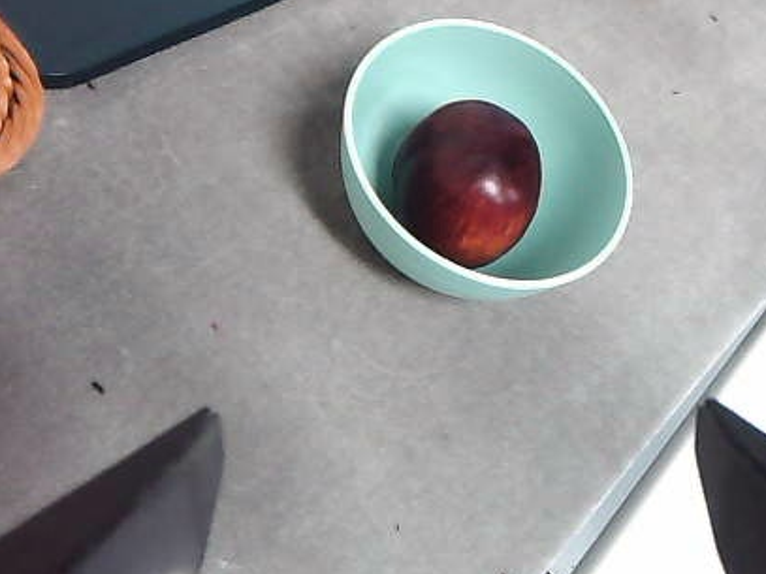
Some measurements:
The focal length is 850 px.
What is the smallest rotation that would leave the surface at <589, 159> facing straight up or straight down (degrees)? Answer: 67
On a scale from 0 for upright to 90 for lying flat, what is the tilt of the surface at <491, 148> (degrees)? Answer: 87
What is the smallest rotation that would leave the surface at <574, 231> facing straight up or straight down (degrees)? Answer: 64
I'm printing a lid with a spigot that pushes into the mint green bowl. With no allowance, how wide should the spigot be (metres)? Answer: 0.115
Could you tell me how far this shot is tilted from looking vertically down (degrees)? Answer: 29
